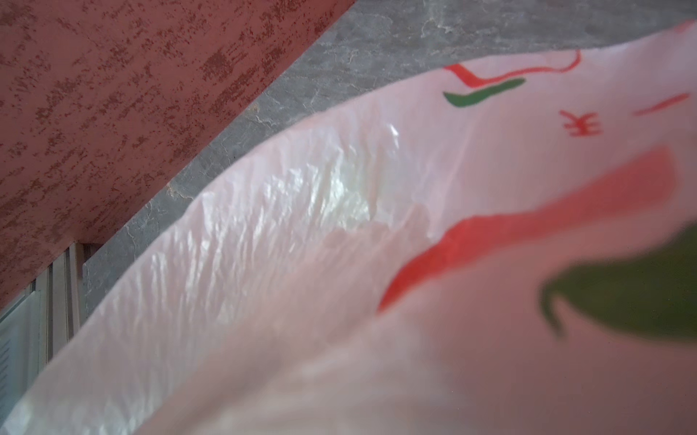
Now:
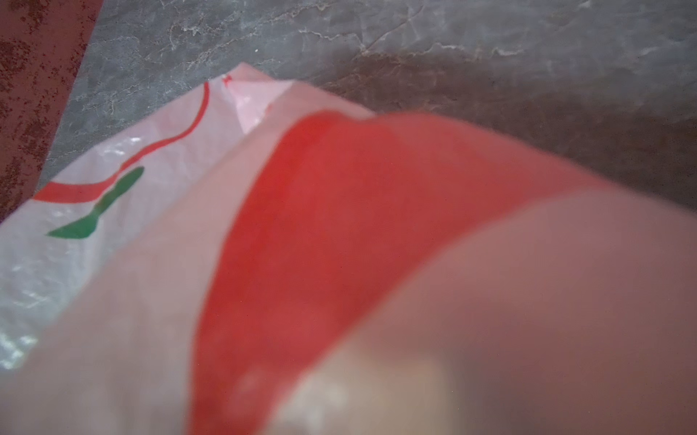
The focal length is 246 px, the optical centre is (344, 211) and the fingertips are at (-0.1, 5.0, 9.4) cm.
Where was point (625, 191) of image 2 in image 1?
out of view
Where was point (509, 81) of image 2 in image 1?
out of view
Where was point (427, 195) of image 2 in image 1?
out of view
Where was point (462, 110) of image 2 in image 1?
out of view
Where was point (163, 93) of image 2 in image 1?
[400, 64]
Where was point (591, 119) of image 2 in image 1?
out of view
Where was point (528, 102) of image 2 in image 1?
out of view
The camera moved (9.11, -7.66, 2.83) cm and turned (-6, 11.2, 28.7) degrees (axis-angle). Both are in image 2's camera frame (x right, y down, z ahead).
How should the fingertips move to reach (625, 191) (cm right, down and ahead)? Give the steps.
Same point in image 1: out of view, so can't triangulate
Estimated depth ~ 10.9 cm
Right of the camera = (x - centre x) * depth / focal length = (625 - 344) * 10.9 / 246 = 12.5 cm
Down from the camera = (y - centre y) * depth / focal length = (191 - 211) * 10.9 / 246 = -0.9 cm
From the fingertips = (right, down, depth) - fingertips = (12.5, -0.9, 10.9) - (-0.1, 5.0, 9.4) = (12.6, -5.9, 1.5) cm
Between the fingers? no
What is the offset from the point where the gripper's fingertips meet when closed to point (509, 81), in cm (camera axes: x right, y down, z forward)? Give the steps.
Same point in image 1: out of view, so can't triangulate
Estimated depth ~ 14.0 cm
Right of the camera ~ 9.4 cm
Down from the camera ~ -6.9 cm
From the fingertips = (right, down, depth) - fingertips = (9.4, -6.9, 14.0) - (-0.1, 5.0, 9.4) = (9.5, -11.9, 4.6) cm
Between the fingers? no
